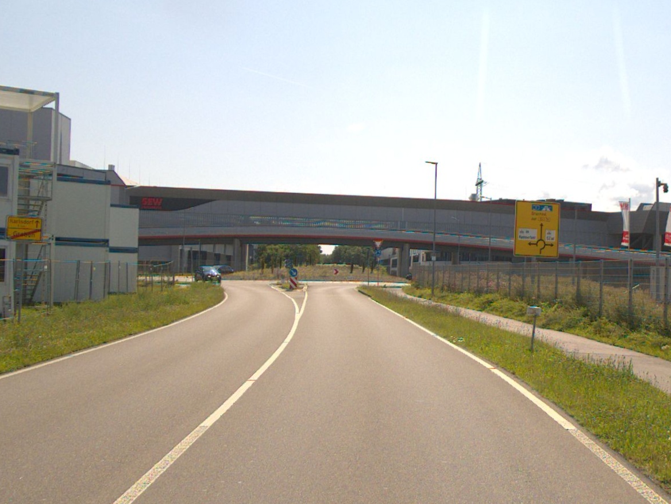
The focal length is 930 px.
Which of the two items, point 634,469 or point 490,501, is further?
point 634,469

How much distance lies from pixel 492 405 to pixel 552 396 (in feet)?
3.71

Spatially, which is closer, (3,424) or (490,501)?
(490,501)

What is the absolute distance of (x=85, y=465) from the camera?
7.67 m

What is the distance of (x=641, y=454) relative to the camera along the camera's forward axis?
7.57 metres

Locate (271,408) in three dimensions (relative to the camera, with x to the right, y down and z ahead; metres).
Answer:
(-0.72, 1.68, 10.54)

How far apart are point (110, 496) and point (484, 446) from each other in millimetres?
3313

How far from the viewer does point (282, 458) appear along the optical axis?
7743mm

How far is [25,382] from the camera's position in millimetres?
13289

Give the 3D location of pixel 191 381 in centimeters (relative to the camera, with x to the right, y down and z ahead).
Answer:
(-203, 174, 1335)

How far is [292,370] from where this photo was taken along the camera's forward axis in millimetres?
14517

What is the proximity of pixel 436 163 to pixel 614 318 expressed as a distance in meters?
32.1

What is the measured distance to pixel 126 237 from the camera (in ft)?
205

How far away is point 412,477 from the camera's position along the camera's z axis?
6.91 metres

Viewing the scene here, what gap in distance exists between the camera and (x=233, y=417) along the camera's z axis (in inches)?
389

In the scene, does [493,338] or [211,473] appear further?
[493,338]

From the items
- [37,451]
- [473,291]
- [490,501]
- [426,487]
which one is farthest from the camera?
[473,291]

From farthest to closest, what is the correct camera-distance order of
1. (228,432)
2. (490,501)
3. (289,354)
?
1. (289,354)
2. (228,432)
3. (490,501)

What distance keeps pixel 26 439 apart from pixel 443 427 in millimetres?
3869

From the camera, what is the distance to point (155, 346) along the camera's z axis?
757 inches

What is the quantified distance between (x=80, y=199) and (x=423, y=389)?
35195mm

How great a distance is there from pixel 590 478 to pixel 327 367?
837 cm

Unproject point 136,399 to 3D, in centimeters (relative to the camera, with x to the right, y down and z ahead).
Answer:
(-239, 169, 1143)
